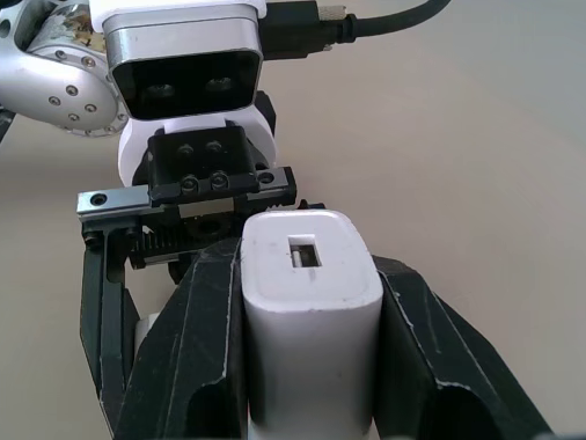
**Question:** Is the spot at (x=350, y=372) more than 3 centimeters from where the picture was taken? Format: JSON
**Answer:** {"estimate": true}

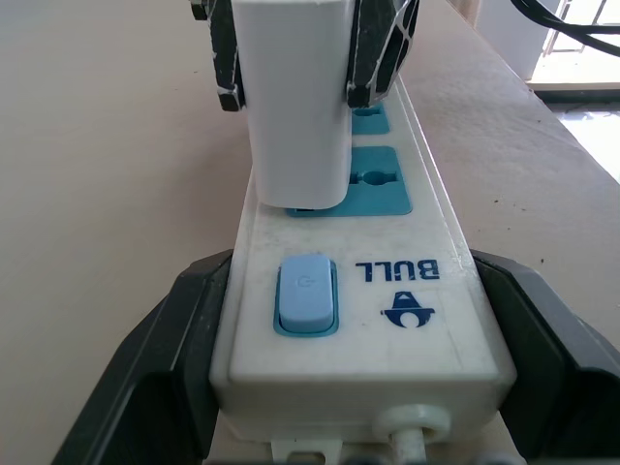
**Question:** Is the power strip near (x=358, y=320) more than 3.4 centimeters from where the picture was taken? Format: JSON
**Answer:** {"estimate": true}

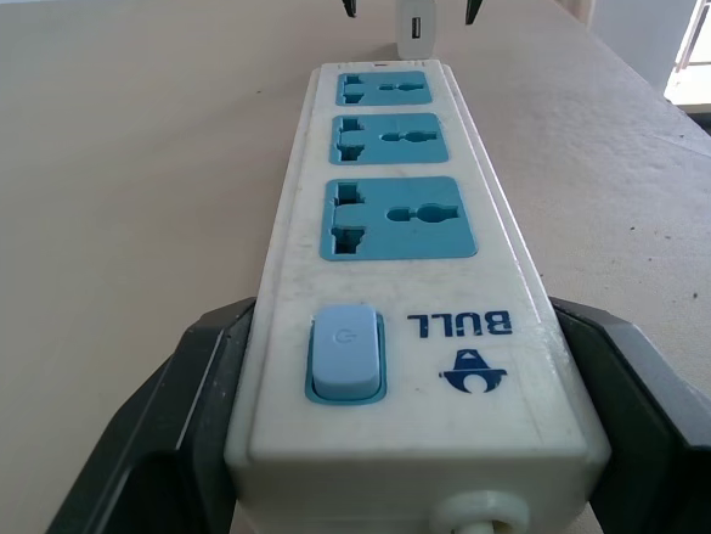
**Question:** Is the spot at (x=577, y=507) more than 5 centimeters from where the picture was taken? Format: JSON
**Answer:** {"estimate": true}

